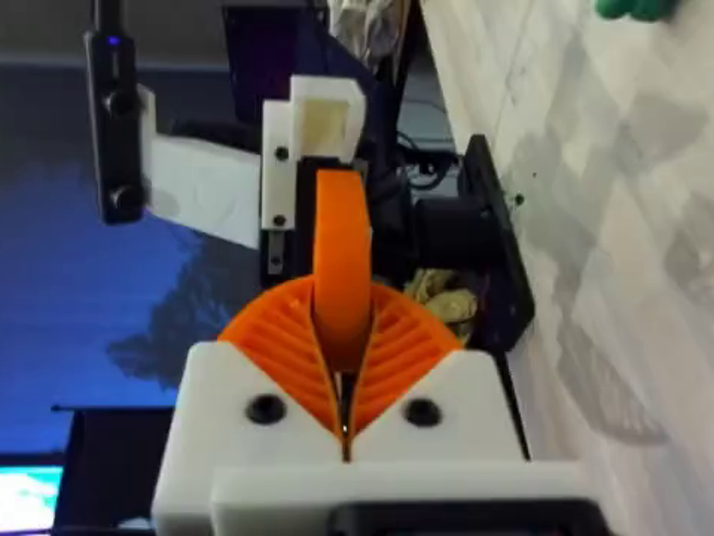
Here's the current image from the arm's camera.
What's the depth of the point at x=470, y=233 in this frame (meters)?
About 0.456 metres.
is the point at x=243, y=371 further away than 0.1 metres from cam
Yes.
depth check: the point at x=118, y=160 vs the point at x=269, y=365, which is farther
I'd go with the point at x=118, y=160.
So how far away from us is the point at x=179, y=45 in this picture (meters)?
Depth: 3.135 metres.
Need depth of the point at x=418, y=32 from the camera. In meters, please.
Roughly 1.332 metres.
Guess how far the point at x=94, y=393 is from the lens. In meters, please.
Close to 1.887 metres.
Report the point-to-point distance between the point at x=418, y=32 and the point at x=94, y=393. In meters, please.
Around 1.587 metres, point to point.
